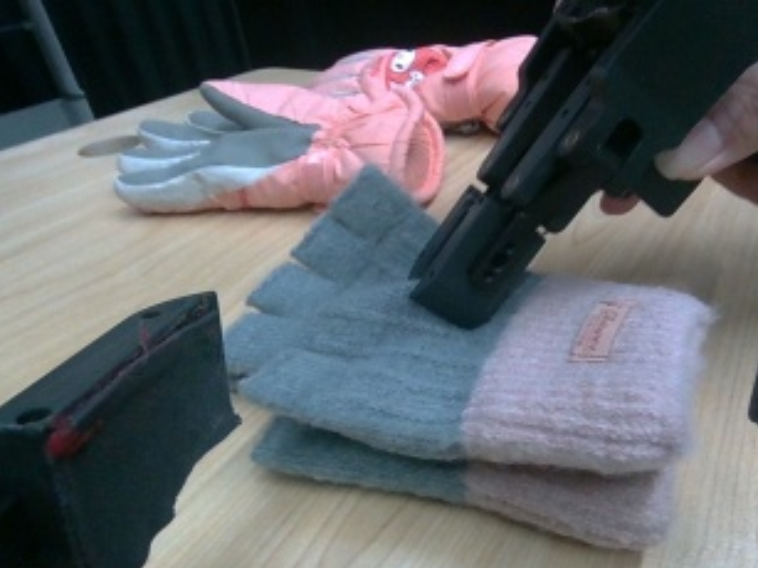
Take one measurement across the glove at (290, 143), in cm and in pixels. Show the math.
Actual size ≈ 19.9 cm
Endpoints: (135, 149), (441, 139)
Size in the image = √((441 − 135)² + (149 − 139)²) = 306 px
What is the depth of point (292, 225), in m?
0.29
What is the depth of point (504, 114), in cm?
19.4
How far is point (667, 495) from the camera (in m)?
0.13
